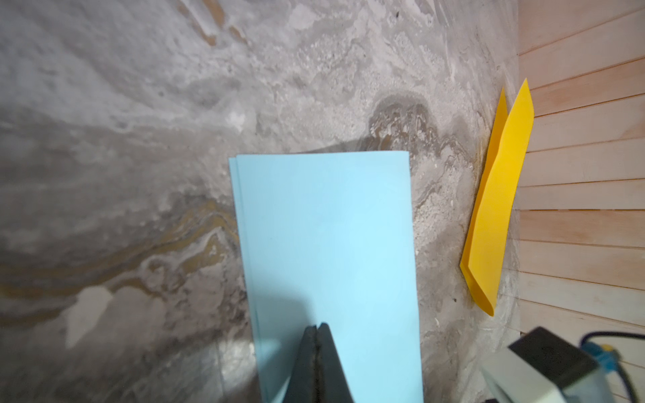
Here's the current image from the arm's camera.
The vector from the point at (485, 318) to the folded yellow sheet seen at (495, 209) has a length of 5.1 inches.
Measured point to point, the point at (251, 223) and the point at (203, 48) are 2.2 inches apart.
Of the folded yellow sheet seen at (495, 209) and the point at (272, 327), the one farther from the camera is the folded yellow sheet seen at (495, 209).
